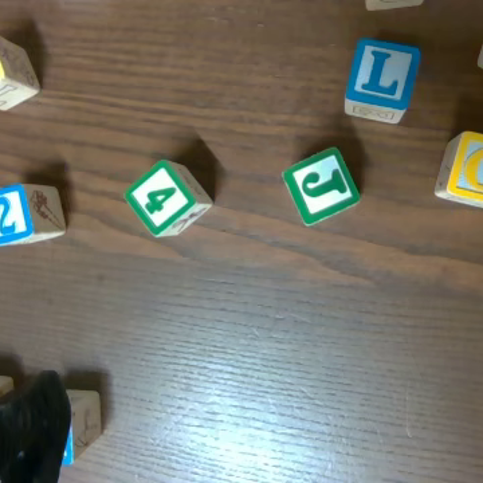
vertical error from the gripper's centerline to the blue-edged cube at pixel (x=381, y=82), wrist view (mm; use signs: + is down)	-53
gripper advance to level with the green block at pixel (x=319, y=181) (mm)	137
the blue-edged cube at pixel (x=381, y=82) distance along gripper axis (mm)	152
